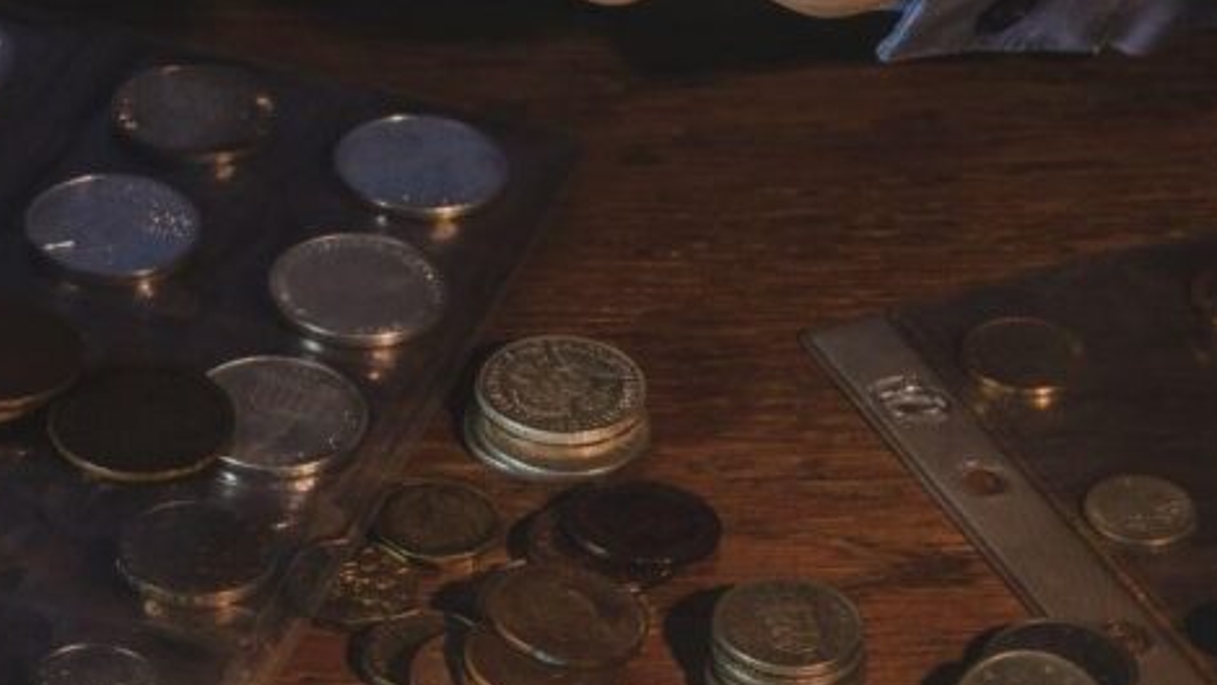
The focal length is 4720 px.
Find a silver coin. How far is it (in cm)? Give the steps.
Location: (421, 167)
Endpoints: (336, 159), (509, 175)
Size in the image = √((509 - 336)² + (175 - 159)²) = 174 px
True size ≈ 3.4 cm
Depth = focal length · true size / size in the image = 4720 · 3.4 / 174 = 92.2 cm
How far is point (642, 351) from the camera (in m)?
0.890
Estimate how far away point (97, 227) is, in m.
0.911
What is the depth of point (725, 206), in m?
0.936
